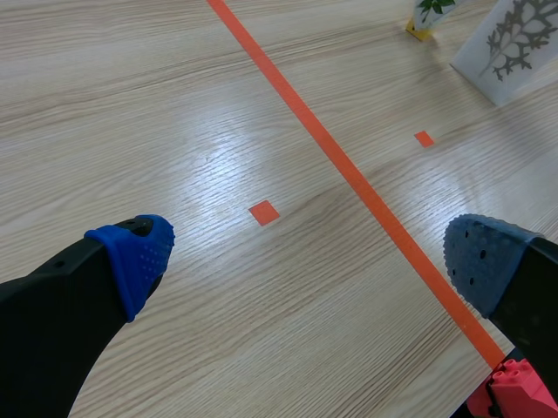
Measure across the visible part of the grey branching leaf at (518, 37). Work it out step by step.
Physical span: about 5.2 cm
Opposite edges: (497, 23), (535, 49)
Span in pixels = sqrt((535 - 497)^2 + (49 - 23)^2) = 46 px
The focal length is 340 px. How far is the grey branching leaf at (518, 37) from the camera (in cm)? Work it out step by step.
Depth = focal length * physical span / span in pixels = 340 * 5.2 / 46 = 38.4 cm
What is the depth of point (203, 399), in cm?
22.6
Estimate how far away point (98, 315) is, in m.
0.079
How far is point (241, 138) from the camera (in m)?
0.329
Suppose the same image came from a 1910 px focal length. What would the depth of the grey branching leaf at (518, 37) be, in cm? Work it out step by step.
Depth = focal length * physical span / span in pixels = 1910 * 5.2 / 46 = 215.9 cm
